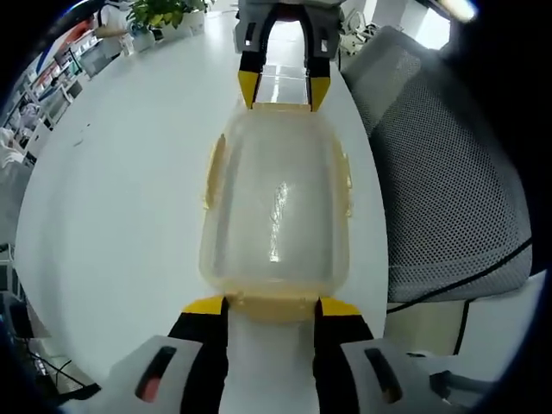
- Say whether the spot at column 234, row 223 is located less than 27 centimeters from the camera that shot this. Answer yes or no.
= Yes.
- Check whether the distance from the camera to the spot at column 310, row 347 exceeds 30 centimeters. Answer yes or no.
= No.
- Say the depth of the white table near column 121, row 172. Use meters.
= 0.185
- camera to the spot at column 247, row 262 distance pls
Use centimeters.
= 15.8
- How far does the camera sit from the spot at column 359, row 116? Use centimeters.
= 23.4
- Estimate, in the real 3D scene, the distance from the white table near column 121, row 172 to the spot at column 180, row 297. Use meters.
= 0.190
